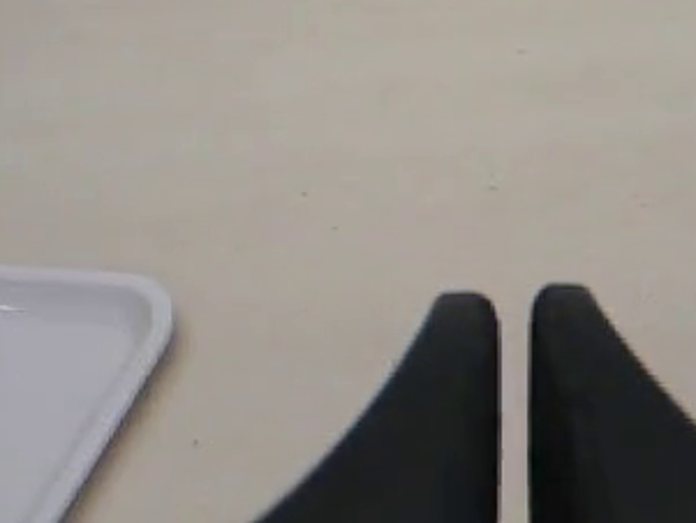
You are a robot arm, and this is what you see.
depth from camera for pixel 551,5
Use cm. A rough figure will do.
Roughly 53cm from the viewpoint.
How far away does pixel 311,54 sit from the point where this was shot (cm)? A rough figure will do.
Approximately 54cm.
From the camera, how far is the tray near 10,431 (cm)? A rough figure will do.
Approximately 40cm.
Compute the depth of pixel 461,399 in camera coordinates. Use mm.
I'd estimate 93mm.
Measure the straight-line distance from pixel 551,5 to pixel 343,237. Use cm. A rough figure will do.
Approximately 18cm.
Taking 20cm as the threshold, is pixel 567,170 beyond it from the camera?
Yes
